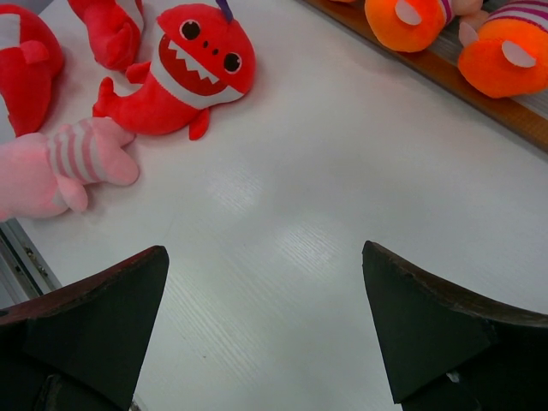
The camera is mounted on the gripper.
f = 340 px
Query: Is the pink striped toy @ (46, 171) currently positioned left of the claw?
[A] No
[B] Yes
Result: B
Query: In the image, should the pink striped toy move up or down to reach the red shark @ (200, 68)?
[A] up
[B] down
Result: A
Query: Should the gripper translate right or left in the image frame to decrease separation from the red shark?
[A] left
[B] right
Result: A
